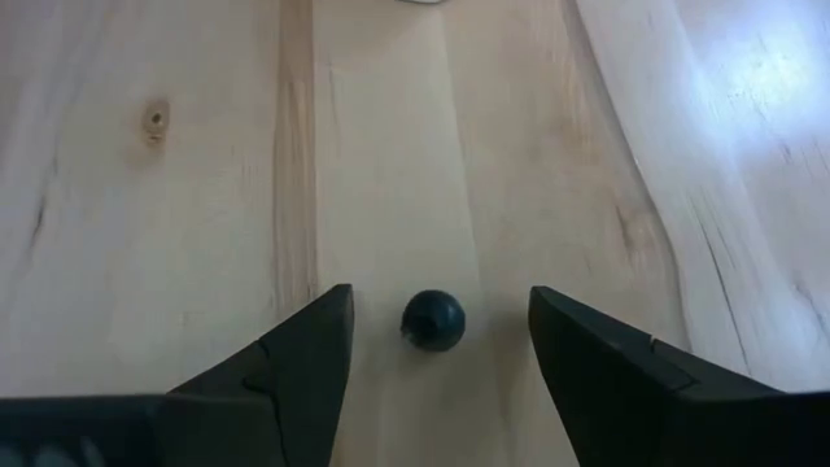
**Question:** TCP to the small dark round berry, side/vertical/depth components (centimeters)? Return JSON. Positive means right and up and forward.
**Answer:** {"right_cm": -0.5, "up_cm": -0.1, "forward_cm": -0.5}

